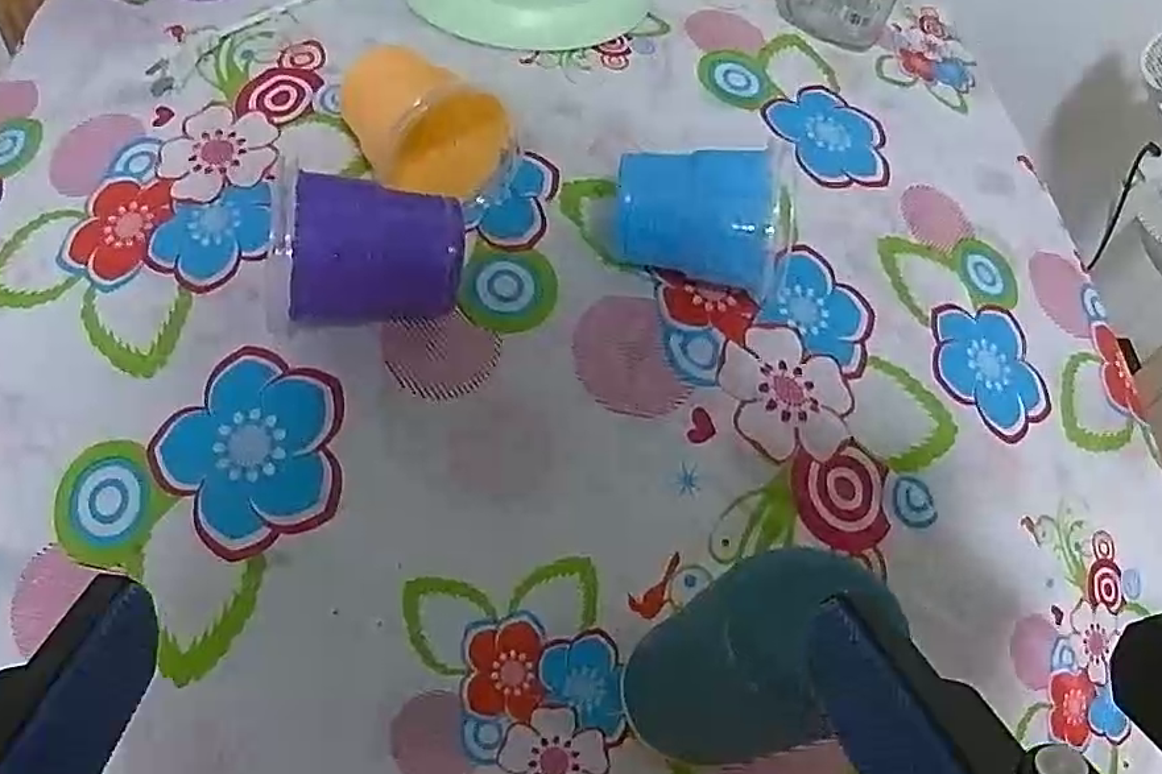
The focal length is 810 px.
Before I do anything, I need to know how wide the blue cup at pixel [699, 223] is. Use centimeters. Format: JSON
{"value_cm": 7.5}
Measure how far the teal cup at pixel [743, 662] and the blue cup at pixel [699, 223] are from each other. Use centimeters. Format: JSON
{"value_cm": 21.2}
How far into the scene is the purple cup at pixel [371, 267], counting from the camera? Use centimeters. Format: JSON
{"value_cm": 33.1}
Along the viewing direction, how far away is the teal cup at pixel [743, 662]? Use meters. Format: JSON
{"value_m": 0.198}
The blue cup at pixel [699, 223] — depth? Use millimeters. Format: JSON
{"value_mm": 353}
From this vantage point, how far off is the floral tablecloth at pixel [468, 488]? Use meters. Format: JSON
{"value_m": 0.338}
